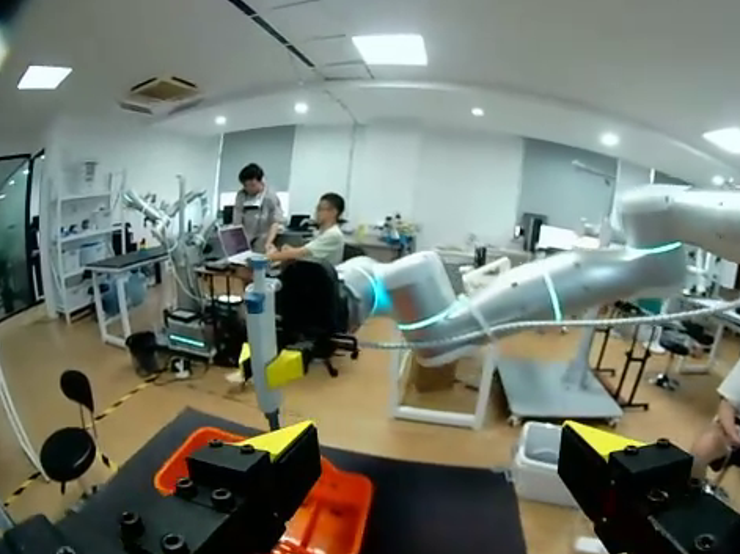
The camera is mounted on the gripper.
Estimate the true distance between the surface at x=627, y=416 and the tray at x=335, y=515.
Approximately 2.30 m
Kindly provide the distance between the surface at x=604, y=142 and the surface at x=605, y=129.
Approximately 0.66 m
When you look at this photo, can you tell me which of the two, the surface at x=440, y=201 or the held pipette at x=260, y=338, is positioned farther away from the camera that took it?
The surface at x=440, y=201
The tray at x=335, y=515: more than 0.2 m from the lens or not?
Yes
The surface at x=503, y=410 vs the surface at x=428, y=79: is the first one nearer the camera?
Yes
quick q: the surface at x=627, y=416 farther from cam than the surface at x=605, y=129?
No
